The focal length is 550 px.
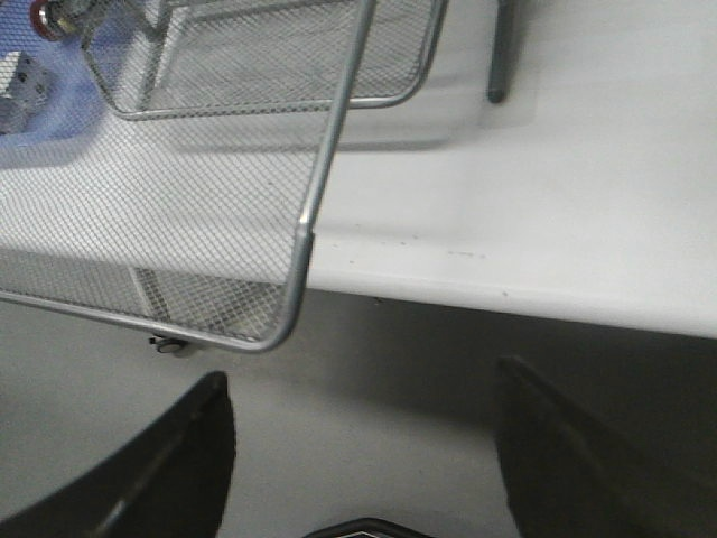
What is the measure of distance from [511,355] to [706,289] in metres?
0.775

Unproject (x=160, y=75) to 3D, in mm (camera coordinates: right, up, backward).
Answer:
(-148, 137, -423)

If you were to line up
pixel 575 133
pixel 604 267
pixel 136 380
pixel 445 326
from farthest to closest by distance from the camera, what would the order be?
pixel 136 380, pixel 445 326, pixel 575 133, pixel 604 267

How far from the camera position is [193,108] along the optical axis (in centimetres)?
35.0

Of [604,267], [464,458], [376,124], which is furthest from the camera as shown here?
[464,458]

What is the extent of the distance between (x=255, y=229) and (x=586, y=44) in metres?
0.219

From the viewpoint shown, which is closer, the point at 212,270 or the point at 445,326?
the point at 212,270

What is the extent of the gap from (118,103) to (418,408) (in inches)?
31.94

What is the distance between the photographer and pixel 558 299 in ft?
0.872

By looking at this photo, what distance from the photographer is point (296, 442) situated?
1.127 metres

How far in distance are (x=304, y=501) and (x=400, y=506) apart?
20.2 cm

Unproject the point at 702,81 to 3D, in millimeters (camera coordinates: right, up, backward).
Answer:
(167, 84, -267)

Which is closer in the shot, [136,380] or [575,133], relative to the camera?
[575,133]

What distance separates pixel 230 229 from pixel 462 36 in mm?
189

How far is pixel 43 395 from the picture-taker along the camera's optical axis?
58.06 inches

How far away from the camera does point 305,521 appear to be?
106.2 cm

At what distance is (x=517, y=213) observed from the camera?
0.286 metres

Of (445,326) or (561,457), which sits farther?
(445,326)

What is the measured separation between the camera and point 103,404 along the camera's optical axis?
1.378 m

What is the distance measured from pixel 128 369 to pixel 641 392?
113.6 centimetres

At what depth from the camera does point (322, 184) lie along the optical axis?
181 mm

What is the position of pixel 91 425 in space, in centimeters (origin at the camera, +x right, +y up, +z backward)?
(-65.0, -41.7, -137.2)

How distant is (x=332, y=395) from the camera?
1128mm
